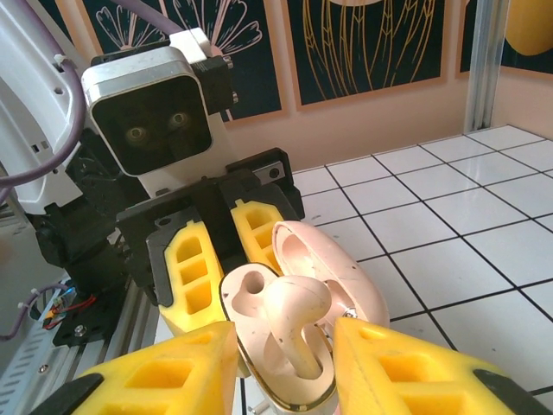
Estimate how far point x=144, y=262 lies from point x=189, y=37 in the physical scene. Measure in centimetres. Number only.
Answer:
11.3
What's the depth to point x=537, y=109, in centimetres? Number only.
Answer:
63.9
For my depth test, please say which of point x=148, y=167 and point x=394, y=225 is the farther object.
Answer:
point x=394, y=225
Guess how far point x=144, y=262 is from the lens. Measure in centimetres. Number only.
Answer:
17.7
